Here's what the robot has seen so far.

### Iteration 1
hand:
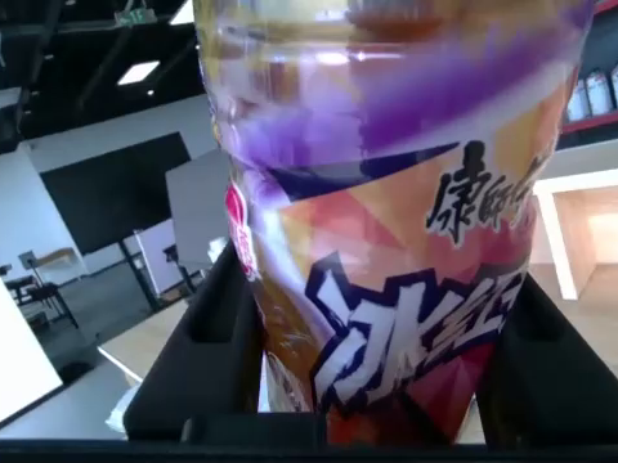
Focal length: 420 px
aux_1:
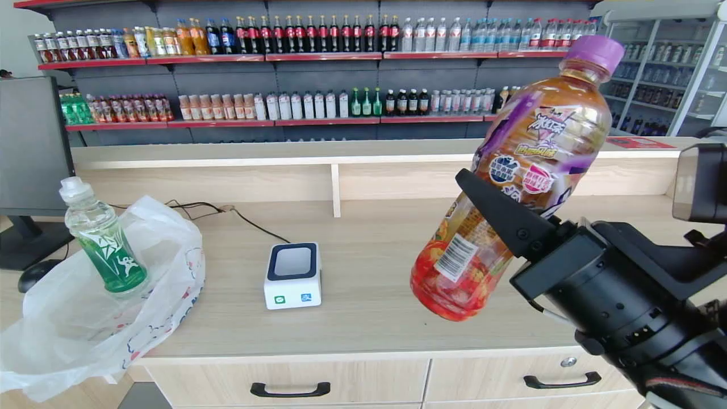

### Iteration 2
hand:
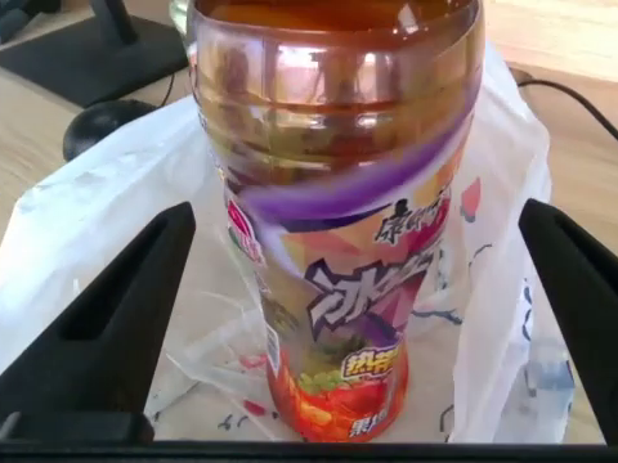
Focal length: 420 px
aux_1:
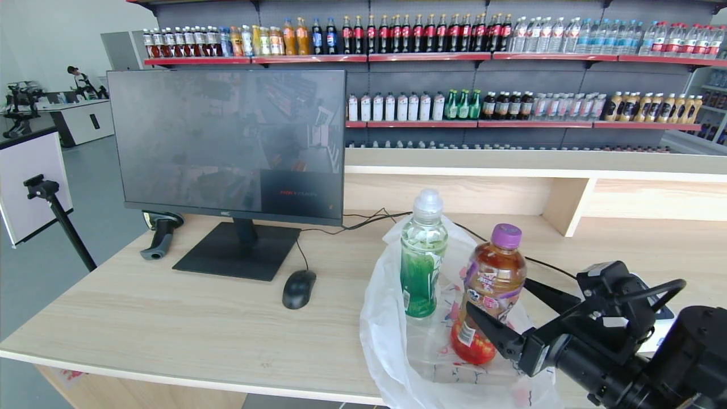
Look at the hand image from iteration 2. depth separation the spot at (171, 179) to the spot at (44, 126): 0.162 m
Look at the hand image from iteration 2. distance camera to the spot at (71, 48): 0.486 m
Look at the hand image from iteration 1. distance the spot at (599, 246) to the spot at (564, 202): 0.099 m
